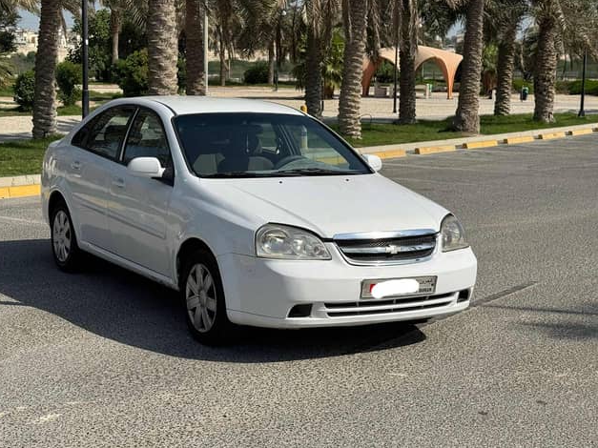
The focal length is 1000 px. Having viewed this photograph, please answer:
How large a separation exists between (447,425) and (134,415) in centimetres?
157

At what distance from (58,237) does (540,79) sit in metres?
30.8

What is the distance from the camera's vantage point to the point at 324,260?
587cm

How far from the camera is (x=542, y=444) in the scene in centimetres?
473

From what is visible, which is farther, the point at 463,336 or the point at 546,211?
the point at 546,211

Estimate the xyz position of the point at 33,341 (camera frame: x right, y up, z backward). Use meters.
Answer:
(-1.69, -0.75, -6.33)

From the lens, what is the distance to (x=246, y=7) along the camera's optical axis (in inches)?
1110

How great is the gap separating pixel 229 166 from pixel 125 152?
1.08m

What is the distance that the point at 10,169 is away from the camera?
1687 centimetres

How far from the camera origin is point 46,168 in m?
8.88

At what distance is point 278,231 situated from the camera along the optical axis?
233 inches

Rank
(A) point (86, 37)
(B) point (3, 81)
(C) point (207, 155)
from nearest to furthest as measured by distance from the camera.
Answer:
(C) point (207, 155) < (A) point (86, 37) < (B) point (3, 81)

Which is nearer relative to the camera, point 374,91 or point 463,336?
point 463,336

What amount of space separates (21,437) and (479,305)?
4.00 metres

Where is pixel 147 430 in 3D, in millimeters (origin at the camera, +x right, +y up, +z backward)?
(-731, -994, -4800)

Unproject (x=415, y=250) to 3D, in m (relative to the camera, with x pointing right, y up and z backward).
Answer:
(0.71, -0.16, -6.10)

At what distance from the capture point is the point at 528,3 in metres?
36.5

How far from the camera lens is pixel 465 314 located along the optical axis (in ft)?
24.0

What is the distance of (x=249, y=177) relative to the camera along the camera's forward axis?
6.85 m

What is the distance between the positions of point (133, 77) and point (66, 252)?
3395 centimetres

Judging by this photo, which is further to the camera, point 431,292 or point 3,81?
point 3,81

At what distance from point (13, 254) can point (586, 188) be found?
10.3 metres

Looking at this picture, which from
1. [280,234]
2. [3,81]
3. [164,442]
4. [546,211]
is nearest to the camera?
[164,442]
